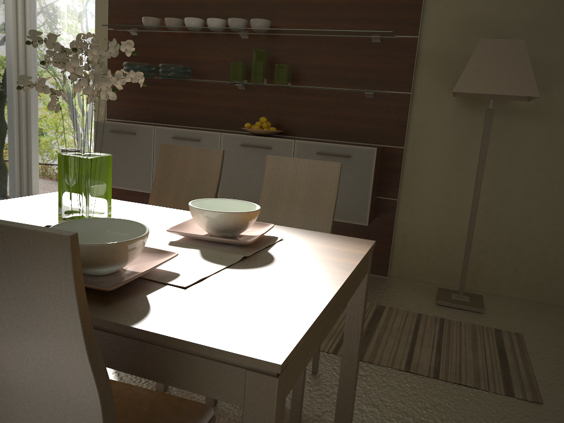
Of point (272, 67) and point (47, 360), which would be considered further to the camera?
point (272, 67)

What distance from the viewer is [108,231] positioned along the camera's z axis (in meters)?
1.27

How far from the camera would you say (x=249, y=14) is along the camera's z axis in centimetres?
398

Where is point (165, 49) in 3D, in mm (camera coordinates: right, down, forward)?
(-1023, -1420, 4290)

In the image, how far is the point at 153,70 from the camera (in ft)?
13.7

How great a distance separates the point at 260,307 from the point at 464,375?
1.80 metres

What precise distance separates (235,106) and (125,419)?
3.32 metres

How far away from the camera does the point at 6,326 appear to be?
76 centimetres

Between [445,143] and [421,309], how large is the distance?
1263mm

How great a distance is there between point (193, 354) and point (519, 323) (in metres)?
2.92

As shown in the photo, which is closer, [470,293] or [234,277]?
[234,277]

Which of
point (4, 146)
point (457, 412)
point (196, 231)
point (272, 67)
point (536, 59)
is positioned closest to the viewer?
point (196, 231)

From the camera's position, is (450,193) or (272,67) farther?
(272,67)

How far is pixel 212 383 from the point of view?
88 cm

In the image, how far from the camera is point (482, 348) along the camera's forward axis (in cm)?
277

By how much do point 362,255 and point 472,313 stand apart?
83.5 inches

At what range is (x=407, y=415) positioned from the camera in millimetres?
2076

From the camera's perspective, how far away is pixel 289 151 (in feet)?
12.1

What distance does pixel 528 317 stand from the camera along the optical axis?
3316 millimetres

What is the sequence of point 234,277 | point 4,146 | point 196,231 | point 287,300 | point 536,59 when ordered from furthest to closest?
point 4,146, point 536,59, point 196,231, point 234,277, point 287,300

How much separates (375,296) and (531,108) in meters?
1.72

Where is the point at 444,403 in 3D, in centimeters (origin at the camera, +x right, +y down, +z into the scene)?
(72, 86, 218)

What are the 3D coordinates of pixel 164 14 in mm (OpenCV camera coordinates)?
(-1022, -1711, 4243)
